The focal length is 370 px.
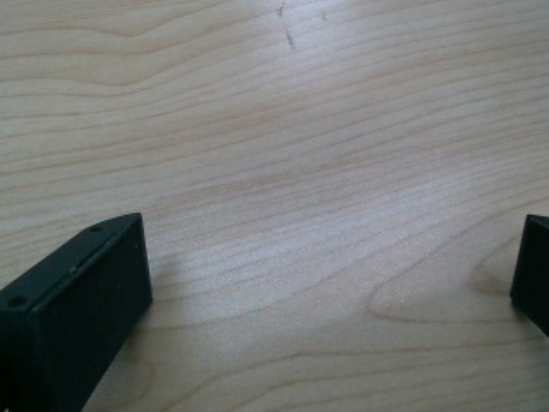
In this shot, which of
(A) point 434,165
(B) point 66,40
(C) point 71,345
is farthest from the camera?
(B) point 66,40

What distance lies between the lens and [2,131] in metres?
0.130

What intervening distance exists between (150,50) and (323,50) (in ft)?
0.214

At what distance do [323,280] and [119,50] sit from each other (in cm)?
11.5

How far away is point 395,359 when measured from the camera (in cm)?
9.1

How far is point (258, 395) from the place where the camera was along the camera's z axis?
0.297 ft

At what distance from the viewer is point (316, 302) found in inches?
3.89

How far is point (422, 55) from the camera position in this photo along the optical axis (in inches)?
5.32

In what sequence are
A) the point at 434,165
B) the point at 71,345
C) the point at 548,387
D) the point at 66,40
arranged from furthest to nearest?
the point at 66,40, the point at 434,165, the point at 548,387, the point at 71,345

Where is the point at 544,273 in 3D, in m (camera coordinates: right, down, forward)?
(0.056, 0.014, 0.074)

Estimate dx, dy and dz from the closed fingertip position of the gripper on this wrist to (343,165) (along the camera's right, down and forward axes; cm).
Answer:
(0.6, -2.0, 0.4)

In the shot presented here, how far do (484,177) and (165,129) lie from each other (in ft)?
0.340

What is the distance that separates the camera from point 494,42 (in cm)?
13.6

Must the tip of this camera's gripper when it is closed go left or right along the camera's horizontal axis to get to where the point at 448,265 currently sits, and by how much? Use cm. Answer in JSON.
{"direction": "right", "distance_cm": 3.2}

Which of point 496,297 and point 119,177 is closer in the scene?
point 496,297

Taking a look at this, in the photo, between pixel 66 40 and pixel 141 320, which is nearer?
pixel 141 320

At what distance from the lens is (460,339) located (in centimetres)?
9.2

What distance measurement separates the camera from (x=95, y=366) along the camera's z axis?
0.233ft

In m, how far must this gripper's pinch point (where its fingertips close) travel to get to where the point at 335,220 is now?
0.006

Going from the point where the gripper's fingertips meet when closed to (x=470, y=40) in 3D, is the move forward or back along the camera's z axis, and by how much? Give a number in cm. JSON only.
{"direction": "forward", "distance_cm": 2.5}

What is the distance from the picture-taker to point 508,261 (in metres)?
0.100

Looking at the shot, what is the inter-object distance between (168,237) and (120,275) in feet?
0.102

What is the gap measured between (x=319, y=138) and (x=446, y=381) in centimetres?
7.8

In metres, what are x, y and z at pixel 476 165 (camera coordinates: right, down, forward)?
(0.064, -0.013, 0.113)

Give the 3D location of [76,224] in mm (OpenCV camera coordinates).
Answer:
(-58, 5, 113)
